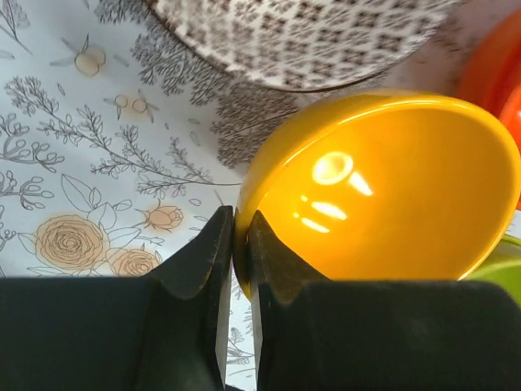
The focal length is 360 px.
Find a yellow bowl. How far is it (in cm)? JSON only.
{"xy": [381, 184], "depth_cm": 16.7}
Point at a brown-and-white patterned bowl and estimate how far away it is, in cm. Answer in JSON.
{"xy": [289, 18], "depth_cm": 14.2}
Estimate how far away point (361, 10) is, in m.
0.133
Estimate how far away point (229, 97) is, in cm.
18.7
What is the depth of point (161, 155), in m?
0.195
